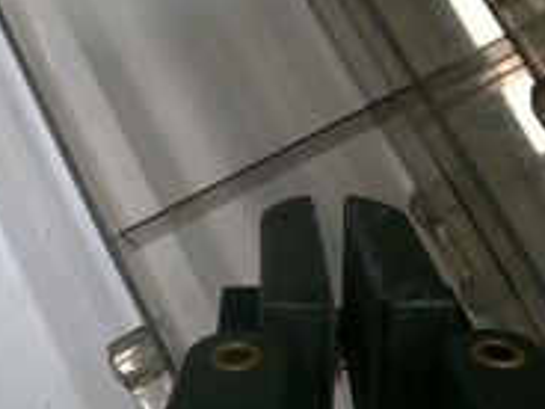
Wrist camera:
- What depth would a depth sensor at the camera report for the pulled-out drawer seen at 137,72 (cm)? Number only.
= 18.9
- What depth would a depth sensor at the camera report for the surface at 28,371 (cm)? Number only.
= 16.7
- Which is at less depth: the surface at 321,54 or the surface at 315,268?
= surface at 315,268
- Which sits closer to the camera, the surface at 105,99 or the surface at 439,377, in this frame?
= surface at 439,377
